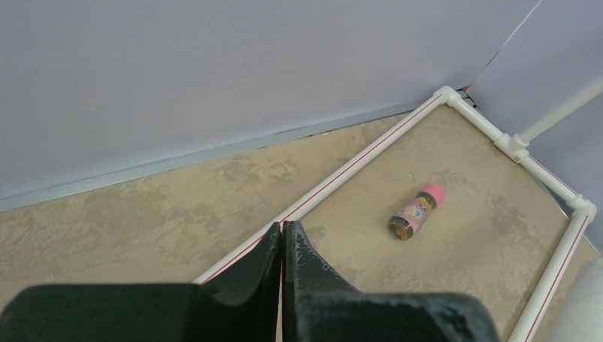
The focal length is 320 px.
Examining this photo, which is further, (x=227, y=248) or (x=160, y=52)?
(x=227, y=248)

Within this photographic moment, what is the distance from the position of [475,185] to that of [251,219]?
0.454 m

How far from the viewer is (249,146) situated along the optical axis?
59.0cm

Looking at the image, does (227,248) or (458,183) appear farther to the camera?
(458,183)

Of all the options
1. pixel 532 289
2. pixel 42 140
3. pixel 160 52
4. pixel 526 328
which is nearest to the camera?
pixel 160 52

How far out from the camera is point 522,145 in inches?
26.52

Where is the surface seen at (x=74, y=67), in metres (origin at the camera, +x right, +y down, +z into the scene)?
(-0.253, -0.115, 0.360)

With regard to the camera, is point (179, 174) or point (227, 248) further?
point (179, 174)

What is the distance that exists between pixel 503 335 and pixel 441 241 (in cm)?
16.5

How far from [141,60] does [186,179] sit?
0.672 feet

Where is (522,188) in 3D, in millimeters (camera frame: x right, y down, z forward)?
(465, 36, 669)

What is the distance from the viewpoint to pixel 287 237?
118 millimetres

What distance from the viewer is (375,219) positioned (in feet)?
1.842

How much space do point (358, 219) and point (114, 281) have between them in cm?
37.6

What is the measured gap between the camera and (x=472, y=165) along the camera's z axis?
67.4 cm

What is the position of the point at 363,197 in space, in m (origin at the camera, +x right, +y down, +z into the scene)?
(0.110, 0.047, 0.579)

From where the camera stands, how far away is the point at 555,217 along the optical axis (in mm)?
643

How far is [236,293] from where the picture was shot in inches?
2.73

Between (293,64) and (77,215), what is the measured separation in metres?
0.390

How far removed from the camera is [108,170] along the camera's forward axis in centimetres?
50.9

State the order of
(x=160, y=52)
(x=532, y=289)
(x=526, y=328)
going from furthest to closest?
(x=532, y=289)
(x=526, y=328)
(x=160, y=52)

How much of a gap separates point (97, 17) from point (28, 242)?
32.0cm

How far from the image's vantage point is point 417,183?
620 mm
